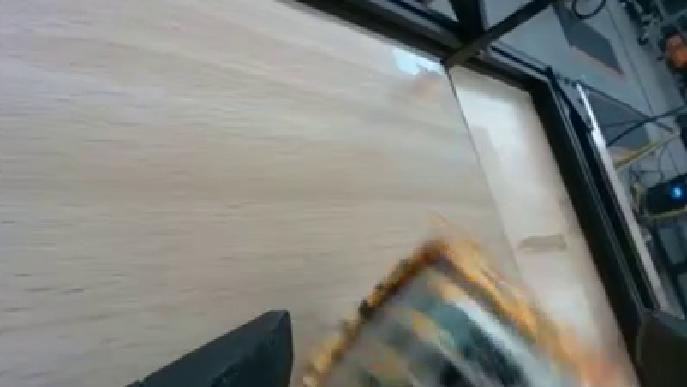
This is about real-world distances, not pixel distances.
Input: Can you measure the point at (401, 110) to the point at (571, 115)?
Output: approx 33.0 centimeters
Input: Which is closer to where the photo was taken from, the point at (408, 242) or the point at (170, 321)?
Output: The point at (170, 321) is the nearer one.
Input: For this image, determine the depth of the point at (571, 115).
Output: 51.1 centimeters, roughly.
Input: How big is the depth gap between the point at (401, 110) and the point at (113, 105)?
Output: Looks like 9.5 centimeters.
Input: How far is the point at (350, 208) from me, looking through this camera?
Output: It's about 19.6 centimeters away.
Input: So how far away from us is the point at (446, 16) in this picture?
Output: About 38.6 centimeters from the camera.
